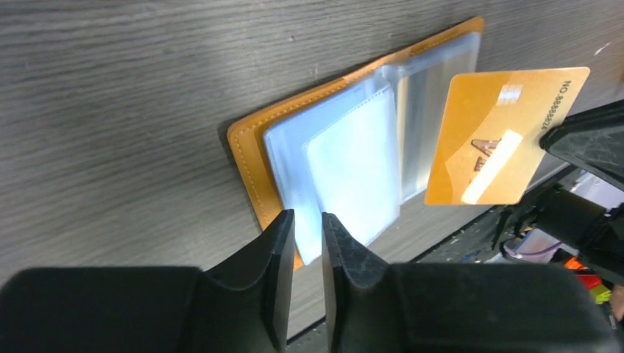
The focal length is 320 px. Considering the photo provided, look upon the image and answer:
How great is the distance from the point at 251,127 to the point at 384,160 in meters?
0.08

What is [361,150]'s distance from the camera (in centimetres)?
16.4

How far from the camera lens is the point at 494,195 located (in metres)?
0.18

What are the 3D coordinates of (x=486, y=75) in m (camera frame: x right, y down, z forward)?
(0.073, -0.043, 0.133)

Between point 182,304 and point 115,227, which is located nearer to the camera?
point 182,304

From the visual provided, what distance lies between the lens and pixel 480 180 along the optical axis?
0.17 meters

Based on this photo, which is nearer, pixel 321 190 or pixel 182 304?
pixel 182 304

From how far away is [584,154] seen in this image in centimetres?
14.7

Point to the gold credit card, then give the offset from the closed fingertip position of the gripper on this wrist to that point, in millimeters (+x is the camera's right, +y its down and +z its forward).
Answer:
[500, 140], offset (95, -36, 4)

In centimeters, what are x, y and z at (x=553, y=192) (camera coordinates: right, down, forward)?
(31.6, 1.9, 41.1)

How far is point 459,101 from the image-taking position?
143mm

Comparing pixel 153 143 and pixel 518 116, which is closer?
pixel 153 143

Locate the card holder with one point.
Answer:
(246, 158)

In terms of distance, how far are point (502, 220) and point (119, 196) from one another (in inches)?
15.93

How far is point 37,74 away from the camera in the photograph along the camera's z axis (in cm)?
8.7

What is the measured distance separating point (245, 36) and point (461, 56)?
12.5cm

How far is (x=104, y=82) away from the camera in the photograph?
0.10 m

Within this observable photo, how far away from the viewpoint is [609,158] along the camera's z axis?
0.15m

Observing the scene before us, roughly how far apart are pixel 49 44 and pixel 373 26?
0.390 ft
